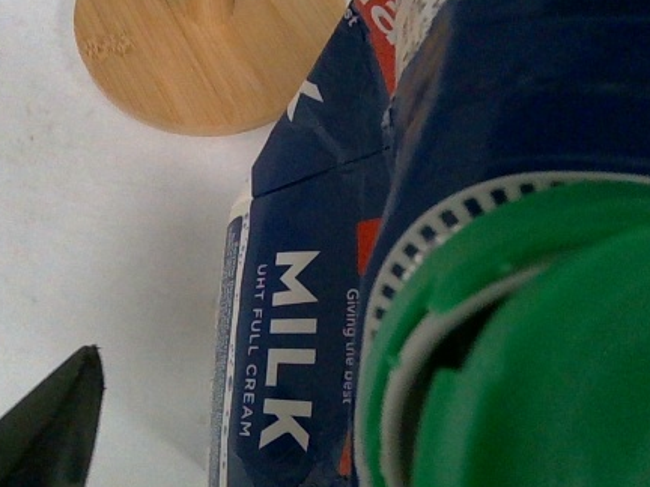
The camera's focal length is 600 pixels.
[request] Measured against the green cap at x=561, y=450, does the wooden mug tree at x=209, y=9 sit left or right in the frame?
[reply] Left
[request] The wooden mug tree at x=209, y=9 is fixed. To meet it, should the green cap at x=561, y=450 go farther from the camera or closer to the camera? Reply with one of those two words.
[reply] Farther
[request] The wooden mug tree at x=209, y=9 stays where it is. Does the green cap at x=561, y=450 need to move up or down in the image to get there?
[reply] Up
